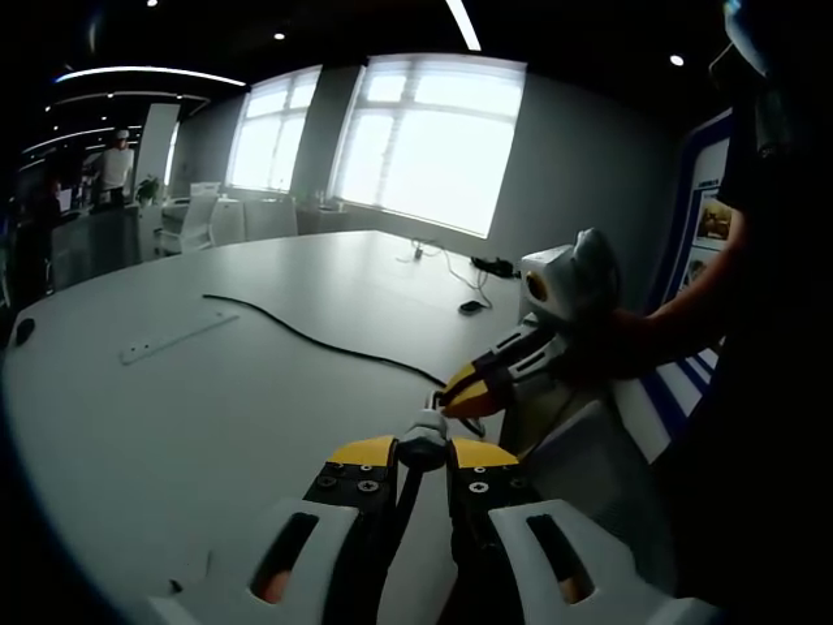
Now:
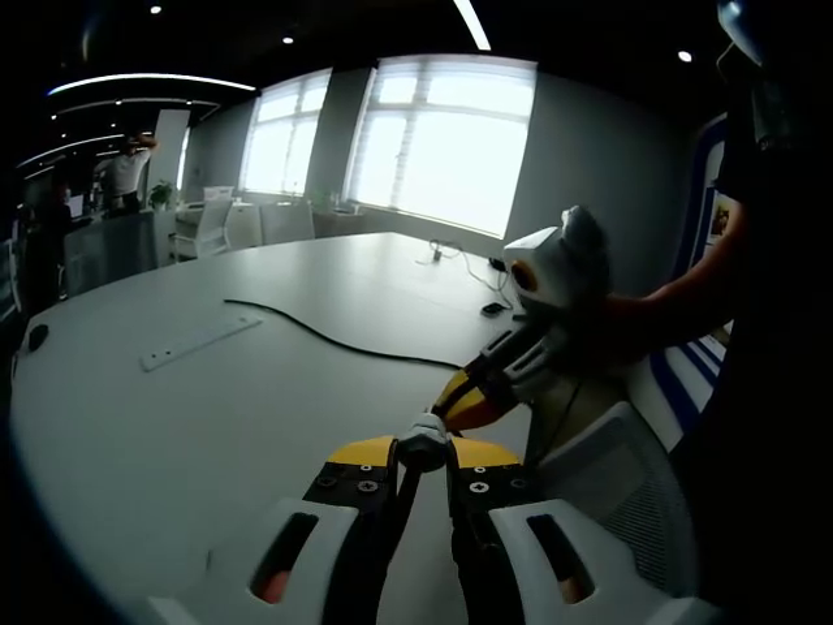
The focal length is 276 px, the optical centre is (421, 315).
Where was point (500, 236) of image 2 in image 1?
[483, 235]
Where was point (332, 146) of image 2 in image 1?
[319, 143]
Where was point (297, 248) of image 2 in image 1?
[280, 244]
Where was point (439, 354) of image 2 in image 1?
[416, 354]
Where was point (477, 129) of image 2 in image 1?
[463, 129]
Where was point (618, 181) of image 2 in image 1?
[604, 183]
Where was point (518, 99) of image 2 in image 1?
[506, 100]
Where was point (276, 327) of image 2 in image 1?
[254, 323]
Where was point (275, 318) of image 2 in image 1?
[253, 314]
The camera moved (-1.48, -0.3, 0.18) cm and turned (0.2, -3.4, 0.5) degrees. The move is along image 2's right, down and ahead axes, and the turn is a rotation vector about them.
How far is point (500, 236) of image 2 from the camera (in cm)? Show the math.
Same point in image 1: (483, 235)
Lens distortion: small
Corrected for the turn = (483, 235) rotated by (-0.2, 3.4, -0.5) degrees = (500, 234)
Parallax in y = 234 - 236 = -2 px, too small to triangulate
Depth by eye: about 231.9 cm
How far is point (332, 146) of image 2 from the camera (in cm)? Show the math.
Same point in image 1: (319, 143)
Lens distortion: too large to triangulate
Depth by eye: about 276.8 cm
